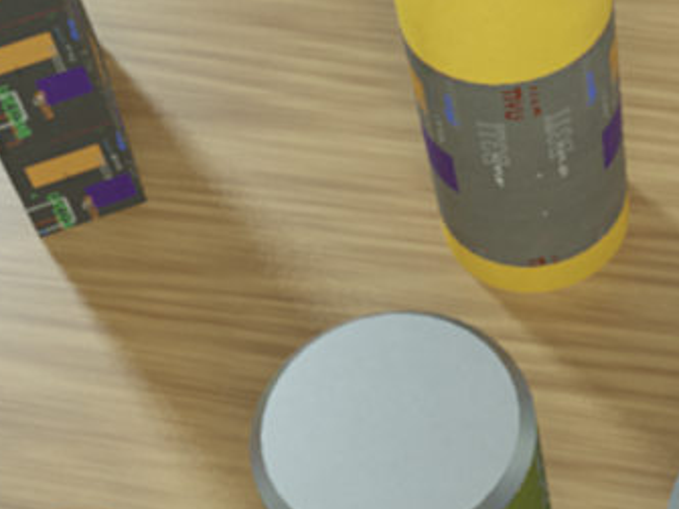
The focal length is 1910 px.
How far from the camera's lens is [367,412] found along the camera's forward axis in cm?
48.9

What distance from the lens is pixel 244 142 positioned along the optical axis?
2.266 feet

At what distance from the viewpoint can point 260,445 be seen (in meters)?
0.489

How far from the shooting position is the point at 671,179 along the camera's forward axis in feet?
2.132

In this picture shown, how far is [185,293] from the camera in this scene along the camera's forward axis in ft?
2.155

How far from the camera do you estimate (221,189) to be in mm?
680

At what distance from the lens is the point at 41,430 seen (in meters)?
0.635

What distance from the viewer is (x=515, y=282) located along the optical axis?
2.067 feet

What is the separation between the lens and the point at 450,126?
22.55 inches
